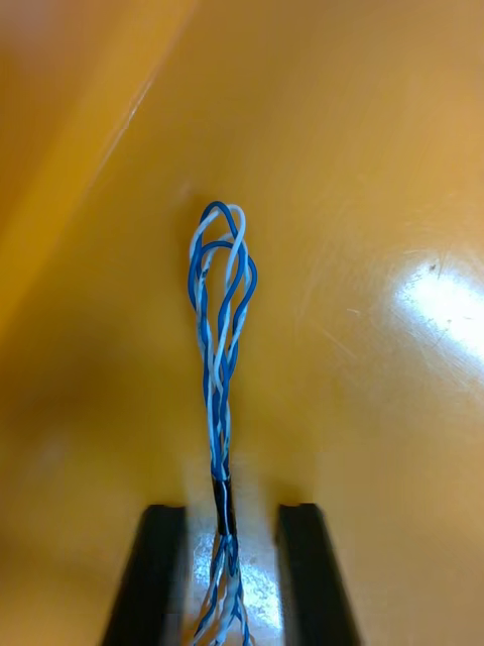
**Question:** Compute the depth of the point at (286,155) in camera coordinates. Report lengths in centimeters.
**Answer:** 8.3

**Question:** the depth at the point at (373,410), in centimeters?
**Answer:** 9.8

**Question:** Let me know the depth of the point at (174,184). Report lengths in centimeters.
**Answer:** 8.3

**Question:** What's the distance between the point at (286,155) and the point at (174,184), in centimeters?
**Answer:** 2.4

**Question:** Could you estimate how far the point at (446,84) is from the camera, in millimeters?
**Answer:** 81

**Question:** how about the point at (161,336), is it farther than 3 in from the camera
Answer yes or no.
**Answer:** Yes.

